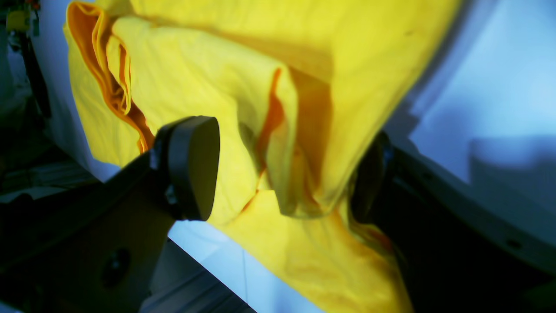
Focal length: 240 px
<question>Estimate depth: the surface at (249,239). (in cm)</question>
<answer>Roughly 14.8 cm from the viewpoint.</answer>
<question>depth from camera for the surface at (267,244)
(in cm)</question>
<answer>It's roughly 13.8 cm from the lens.</answer>
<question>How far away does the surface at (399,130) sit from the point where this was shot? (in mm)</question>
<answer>Around 85 mm.</answer>
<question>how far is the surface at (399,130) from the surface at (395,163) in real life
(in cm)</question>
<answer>1.9 cm</answer>
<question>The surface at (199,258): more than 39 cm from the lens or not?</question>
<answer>no</answer>
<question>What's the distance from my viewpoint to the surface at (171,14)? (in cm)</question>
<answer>I'd say 17.6 cm.</answer>
